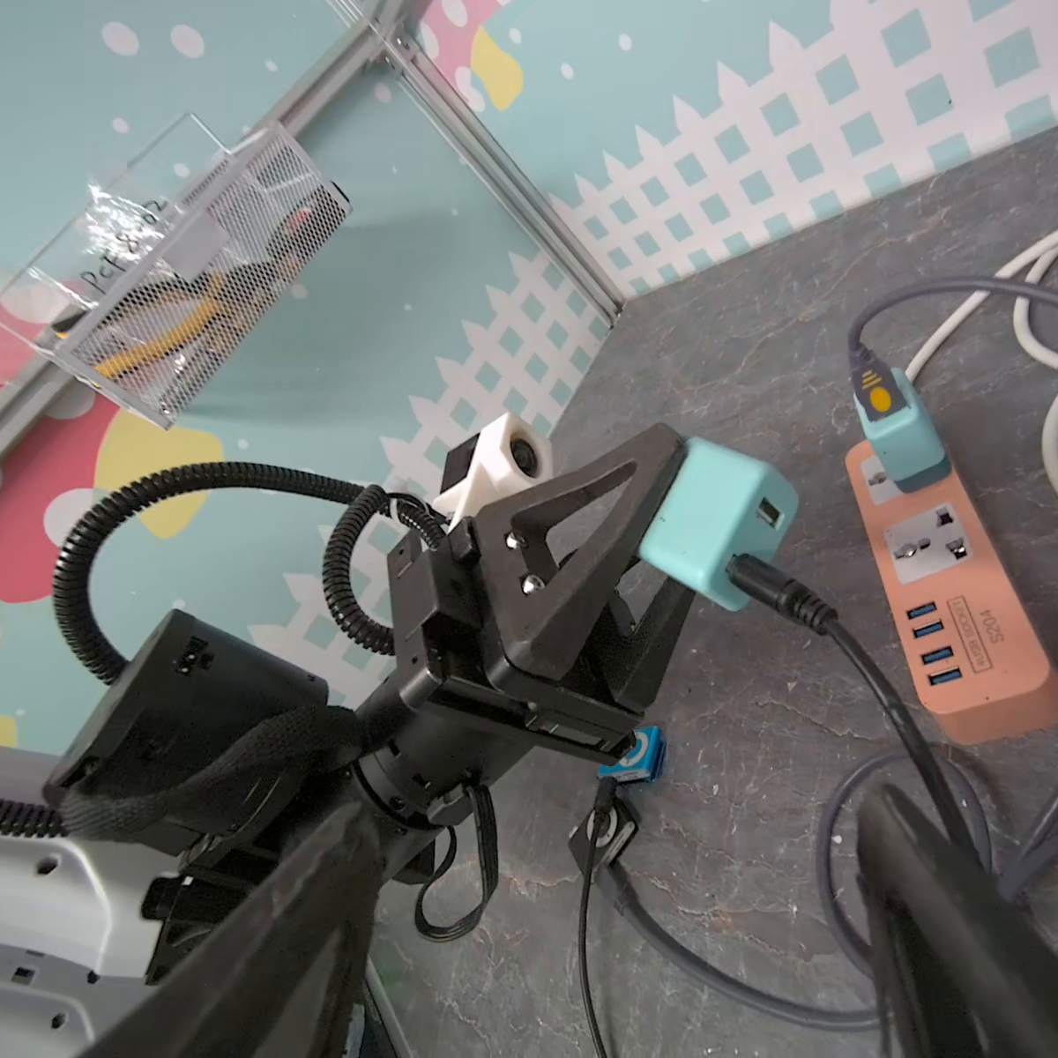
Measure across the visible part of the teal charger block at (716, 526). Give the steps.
Real span ≈ 3.9 cm
Edge pixels: (685, 585), (752, 458)
Span in the image = √((752 - 685)² + (585 - 458)²) = 144 px
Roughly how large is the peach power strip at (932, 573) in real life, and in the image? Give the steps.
Real span ≈ 16.0 cm
Edge pixels: (866, 442), (1014, 736)
Span in the image = √((1014 - 866)² + (736 - 442)²) = 329 px
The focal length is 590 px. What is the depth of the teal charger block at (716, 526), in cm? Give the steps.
Depth = focal length · real span / span in the image = 590 · 3.9 / 144 = 16.0 cm
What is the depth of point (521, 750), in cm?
20.6
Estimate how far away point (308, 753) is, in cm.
20.0
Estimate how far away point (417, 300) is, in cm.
73.3
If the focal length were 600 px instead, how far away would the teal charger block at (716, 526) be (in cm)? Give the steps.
Depth = focal length · real span / span in the image = 600 · 3.9 / 144 = 16.2 cm
